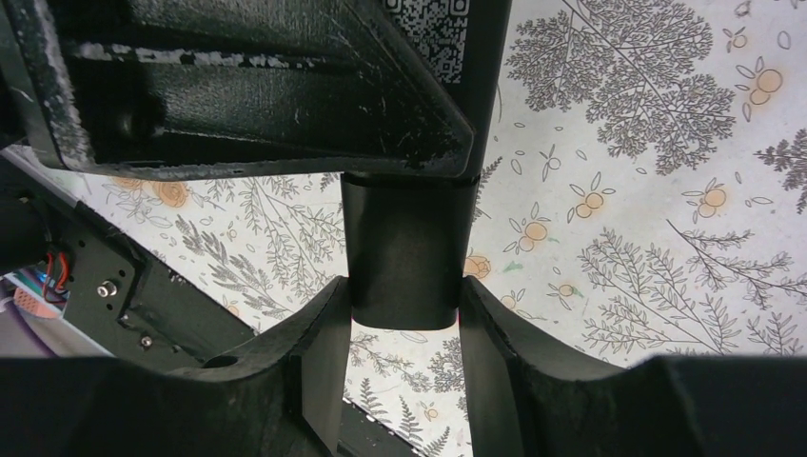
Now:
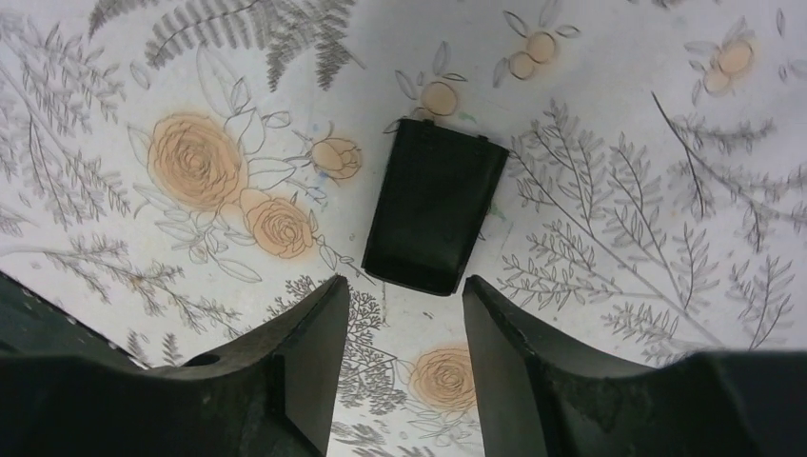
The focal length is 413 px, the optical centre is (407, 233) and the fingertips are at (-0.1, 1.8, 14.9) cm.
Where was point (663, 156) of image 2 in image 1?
[682, 254]
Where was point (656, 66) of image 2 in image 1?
[666, 205]
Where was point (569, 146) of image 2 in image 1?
[619, 252]
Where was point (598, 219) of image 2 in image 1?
[645, 293]
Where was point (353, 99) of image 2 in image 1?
[484, 234]
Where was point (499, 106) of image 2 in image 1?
[572, 232]
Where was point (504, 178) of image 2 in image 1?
[580, 272]
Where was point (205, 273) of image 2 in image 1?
[391, 338]
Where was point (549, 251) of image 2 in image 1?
[615, 315]
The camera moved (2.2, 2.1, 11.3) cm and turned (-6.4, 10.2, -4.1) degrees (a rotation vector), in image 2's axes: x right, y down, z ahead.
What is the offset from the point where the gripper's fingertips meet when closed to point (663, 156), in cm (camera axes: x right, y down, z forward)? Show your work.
Same point in image 1: (682, 254)
Lens distortion: small
Corrected for the turn = (682, 254) rotated by (6.4, -10.2, 4.1) degrees = (586, 223)
Parallax in x = 586 - 663 = -77 px
Pixels from centre = 586 - 407 = 179 px
Depth = (focal length × move right - pixels from centre × move ahead) / parallax = (413 × 2.2 - 179 × 11.3) / (-77) = (908.6 - 2022.7) / (-77) = -1114.1 / (-77) = 14.5 cm
Right of the camera = (x - centre x) × depth / focal length = (663 - 407) × 14.5 / 413 = 9.0 cm
Down from the camera = (y - centre y) × depth / focal length = (156 - 233) × 14.5 / 413 = -2.7 cm
Offset = (right, down, depth) - fingertips = (9.0, -2.7, 14.5) - (-0.1, 1.8, 14.9) = (9.1, -4.5, -0.4) cm
Is that point where the fingertips would close? no
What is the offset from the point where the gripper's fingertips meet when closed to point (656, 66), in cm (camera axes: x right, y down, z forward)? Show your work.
Same point in image 1: (666, 205)
Lens distortion: small
Corrected for the turn = (666, 205) rotated by (6.4, -10.2, 4.1) degrees = (578, 177)
Parallax in y = 177 - 66 = 111 px
Pixels from centre = 177 - 233 = -56 px
Depth = (focal length × move down - pixels from centre × move ahead) / parallax = (413 × 2.1 - (-56) × 11.3) / 111 = (867.3 - (-632.8)) / 111 = 1500.1 / 111 = 13.5 cm
Right of the camera = (x - centre x) × depth / focal length = (656 - 407) × 13.5 / 413 = 8.1 cm
Down from the camera = (y - centre y) × depth / focal length = (66 - 233) × 13.5 / 413 = -5.5 cm
Offset = (right, down, depth) - fingertips = (8.1, -5.5, 13.5) - (-0.1, 1.8, 14.9) = (8.2, -7.3, -1.4) cm
Is that point where the fingertips would close? no
